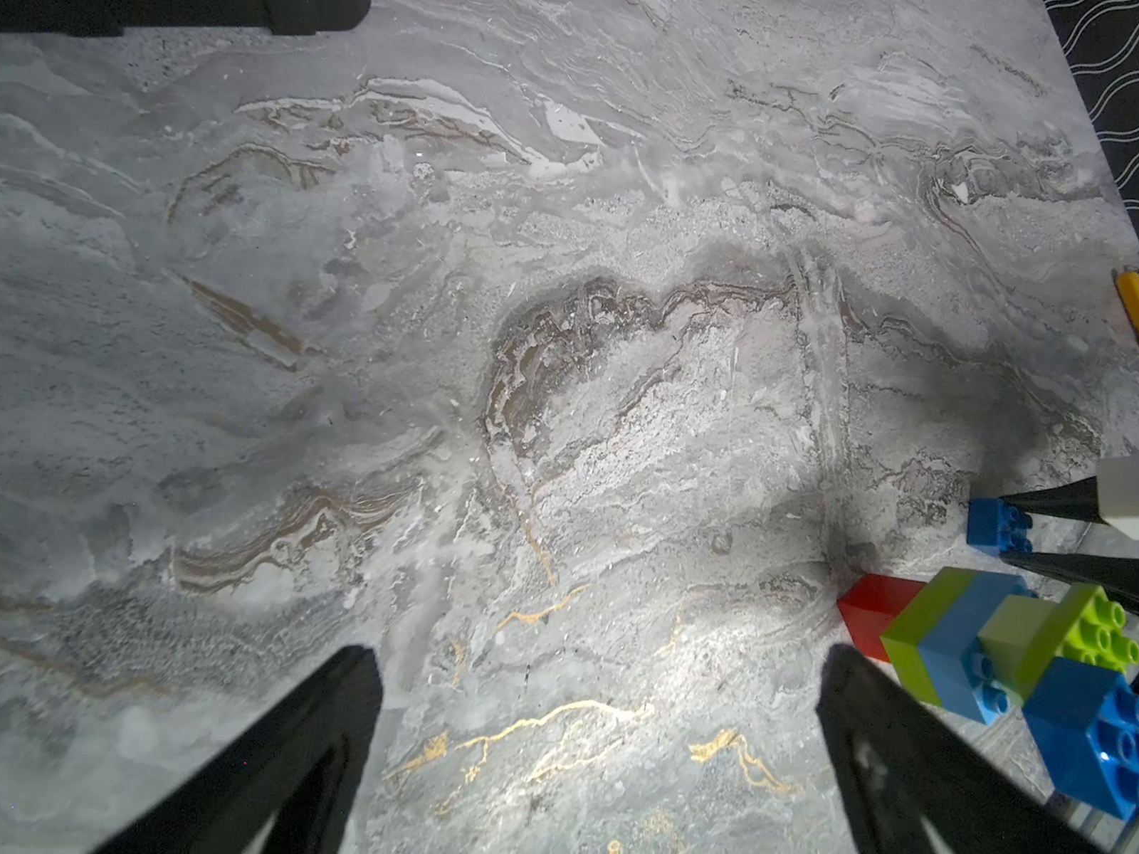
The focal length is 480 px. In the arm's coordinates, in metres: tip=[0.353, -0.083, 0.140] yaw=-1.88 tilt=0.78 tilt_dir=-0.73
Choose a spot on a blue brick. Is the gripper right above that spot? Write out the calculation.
Blue brick: pixel (1088, 719)
Spot straight below the gripper: (493, 591)
Error right in the picture: about 0.186 m
Error up in the picture: about -0.035 m
Picture right, in the arm's axes = (cos(yaw), sin(yaw)) = (cos(-1.88), sin(-1.88)) = (-0.304, -0.953)
Picture up, in the arm's axes = (-sin(yaw), cos(yaw)) = (0.953, -0.304)
Move = error right * picture right + error up * picture up = 0.186 * (-0.304, -0.953) + (-0.035) * (0.953, -0.304) = (-0.090, -0.167) m
Target = tip + move = (0.353, -0.083) + (-0.090, -0.167) = (0.263, -0.250) m
Distance to move = sqrt((-0.090)^2 + (-0.167)^2) = 0.190 m
Lined up (within 0.02 m)? 0.190 >= 0.02, so no
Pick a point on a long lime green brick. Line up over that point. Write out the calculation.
Long lime green brick: pixel (1036, 630)
Spot straight below the gripper: (493, 591)
Error right in the picture: about 0.214 m
Error up in the picture: about -0.016 m
Picture right, in the arm's axes = (cos(yaw), sin(yaw)) = (cos(-1.88), sin(-1.88)) = (-0.304, -0.953)
Picture up, in the arm's axes = (-sin(yaw), cos(yaw)) = (0.953, -0.304)
Move = error right * picture right + error up * picture up = 0.214 * (-0.304, -0.953) + (-0.016) * (0.953, -0.304) = (-0.080, -0.199) m
Target = tip + move = (0.353, -0.083) + (-0.080, -0.199) = (0.273, -0.282) m
Distance to move = sqrt((-0.080)^2 + (-0.199)^2) = 0.214 m
Lined up before moving (within 0.02 m)? 0.214 >= 0.02, so no
